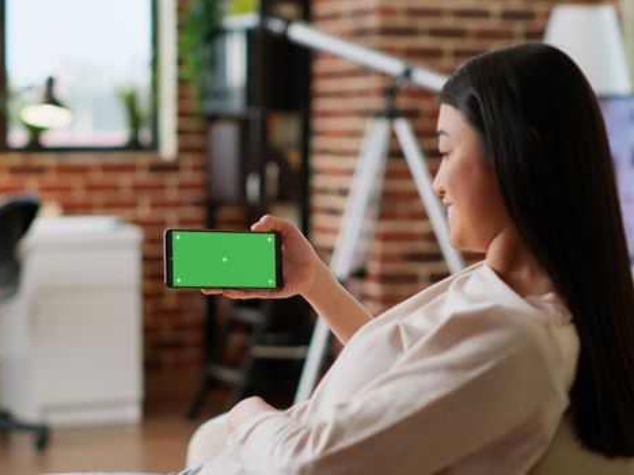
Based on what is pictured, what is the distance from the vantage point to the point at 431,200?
461cm

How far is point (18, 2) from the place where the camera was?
6.21 metres

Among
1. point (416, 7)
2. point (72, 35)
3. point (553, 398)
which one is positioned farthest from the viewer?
point (72, 35)

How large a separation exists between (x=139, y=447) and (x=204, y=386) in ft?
1.83

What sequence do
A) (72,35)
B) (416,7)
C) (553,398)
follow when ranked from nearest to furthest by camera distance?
(553,398) < (416,7) < (72,35)

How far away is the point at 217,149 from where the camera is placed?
6018 mm

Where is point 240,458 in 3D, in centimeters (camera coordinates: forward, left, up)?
(172, 9, -26)

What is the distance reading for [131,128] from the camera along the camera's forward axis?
21.1 ft

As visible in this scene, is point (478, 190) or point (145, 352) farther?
point (145, 352)

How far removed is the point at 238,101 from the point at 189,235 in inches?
148

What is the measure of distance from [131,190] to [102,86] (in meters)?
0.48

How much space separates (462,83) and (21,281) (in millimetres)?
3674

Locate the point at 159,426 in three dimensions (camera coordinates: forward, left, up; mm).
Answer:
(5282, 579, -697)

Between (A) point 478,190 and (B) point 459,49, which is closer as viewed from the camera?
(A) point 478,190

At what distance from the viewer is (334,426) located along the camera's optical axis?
1.58 metres

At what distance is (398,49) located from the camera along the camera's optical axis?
5.09 meters

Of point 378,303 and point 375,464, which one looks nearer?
point 375,464

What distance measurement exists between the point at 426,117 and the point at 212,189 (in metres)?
1.33

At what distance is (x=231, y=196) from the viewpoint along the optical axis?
19.4 feet

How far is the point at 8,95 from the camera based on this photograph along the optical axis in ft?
18.3

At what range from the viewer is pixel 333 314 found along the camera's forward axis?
2.15 metres

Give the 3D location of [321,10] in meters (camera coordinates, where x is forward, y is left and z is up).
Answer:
(5.48, -0.02, 0.87)

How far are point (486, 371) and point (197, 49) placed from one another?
15.8 ft
